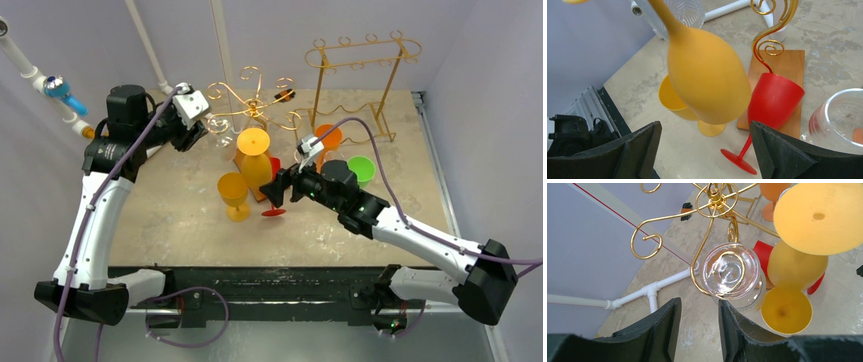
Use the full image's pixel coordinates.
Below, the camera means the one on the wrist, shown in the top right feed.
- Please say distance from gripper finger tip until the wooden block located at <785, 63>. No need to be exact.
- 31 cm
